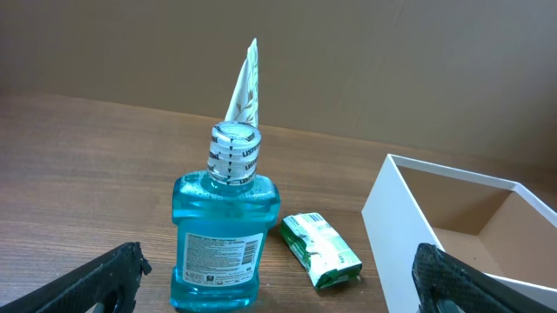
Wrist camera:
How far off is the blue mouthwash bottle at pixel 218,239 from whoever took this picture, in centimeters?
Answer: About 19.7 centimeters
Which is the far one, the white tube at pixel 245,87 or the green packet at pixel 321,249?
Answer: The green packet
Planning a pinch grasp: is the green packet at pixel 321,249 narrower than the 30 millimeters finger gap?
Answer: No
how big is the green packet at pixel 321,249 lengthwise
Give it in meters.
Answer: About 0.088 meters
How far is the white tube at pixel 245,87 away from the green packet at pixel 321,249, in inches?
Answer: About 7.2 inches
